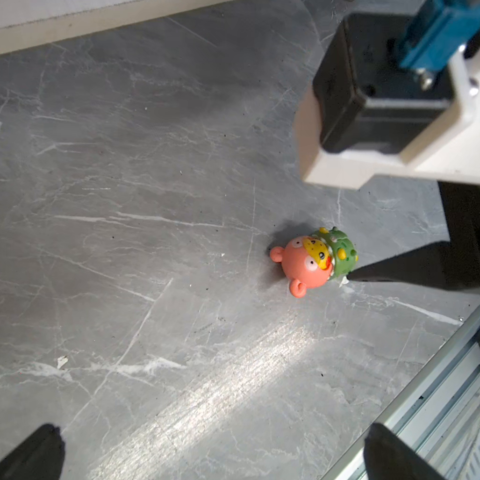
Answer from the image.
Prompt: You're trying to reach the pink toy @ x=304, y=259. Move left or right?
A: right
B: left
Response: A

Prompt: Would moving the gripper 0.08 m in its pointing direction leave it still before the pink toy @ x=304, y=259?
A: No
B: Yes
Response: B

